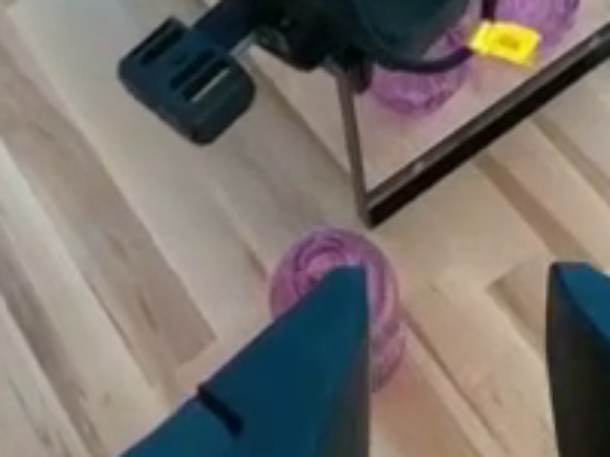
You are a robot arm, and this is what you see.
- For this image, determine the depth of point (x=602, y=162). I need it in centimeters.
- 56.8 centimeters
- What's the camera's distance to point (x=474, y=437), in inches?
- 20.4 inches
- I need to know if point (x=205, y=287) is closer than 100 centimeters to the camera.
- yes
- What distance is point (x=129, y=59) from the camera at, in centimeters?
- 40.3 centimeters
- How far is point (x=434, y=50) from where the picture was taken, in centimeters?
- 44.4 centimeters
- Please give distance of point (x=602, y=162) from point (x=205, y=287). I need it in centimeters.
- 23.9 centimeters
